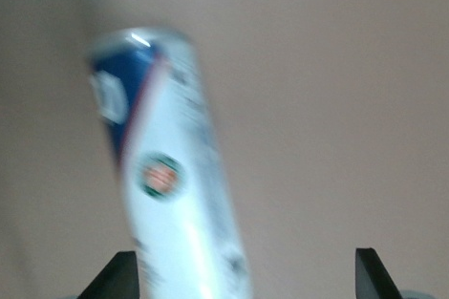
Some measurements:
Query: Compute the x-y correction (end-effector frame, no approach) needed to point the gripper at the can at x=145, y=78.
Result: About 7.6 cm left and 7.8 cm up.
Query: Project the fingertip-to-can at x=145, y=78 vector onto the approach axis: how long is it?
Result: 10.5 cm in the pointing direction.
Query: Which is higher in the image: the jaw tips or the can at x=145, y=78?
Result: In the image, the can at x=145, y=78 appears higher than the jaw tips.
